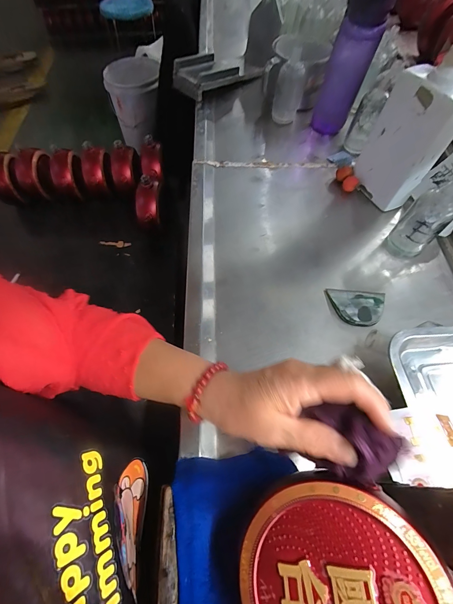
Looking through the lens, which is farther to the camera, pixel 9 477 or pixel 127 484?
pixel 127 484

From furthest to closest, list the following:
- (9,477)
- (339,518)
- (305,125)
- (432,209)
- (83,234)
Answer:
(83,234) > (305,125) > (432,209) > (339,518) > (9,477)

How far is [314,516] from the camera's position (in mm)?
199

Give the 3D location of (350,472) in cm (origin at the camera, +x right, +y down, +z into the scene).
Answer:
(8.8, 12.6, 20.7)

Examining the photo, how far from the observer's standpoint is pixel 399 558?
7.05 inches

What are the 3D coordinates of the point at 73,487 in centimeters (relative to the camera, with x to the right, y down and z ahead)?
(-11.9, 14.3, 19.7)

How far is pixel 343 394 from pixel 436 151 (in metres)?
0.459

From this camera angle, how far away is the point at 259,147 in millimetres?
682

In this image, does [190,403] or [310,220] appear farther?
[310,220]

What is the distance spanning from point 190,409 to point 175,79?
0.779 metres

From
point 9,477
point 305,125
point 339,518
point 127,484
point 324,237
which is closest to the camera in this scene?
point 9,477

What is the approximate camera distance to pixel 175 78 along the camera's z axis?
700mm

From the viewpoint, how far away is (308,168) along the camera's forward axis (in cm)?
61.3

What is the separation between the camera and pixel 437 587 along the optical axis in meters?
0.170

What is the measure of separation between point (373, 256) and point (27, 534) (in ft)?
1.914

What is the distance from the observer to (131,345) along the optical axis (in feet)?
0.891

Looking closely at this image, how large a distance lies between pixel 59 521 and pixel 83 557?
0.032 metres

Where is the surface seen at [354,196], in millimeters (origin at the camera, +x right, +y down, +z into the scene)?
(240, -200, 589)

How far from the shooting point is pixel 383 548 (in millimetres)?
183

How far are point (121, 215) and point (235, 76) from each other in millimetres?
475

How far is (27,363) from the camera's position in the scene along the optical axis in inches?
8.69

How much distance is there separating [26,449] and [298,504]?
0.201m

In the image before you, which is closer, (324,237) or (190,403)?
(190,403)
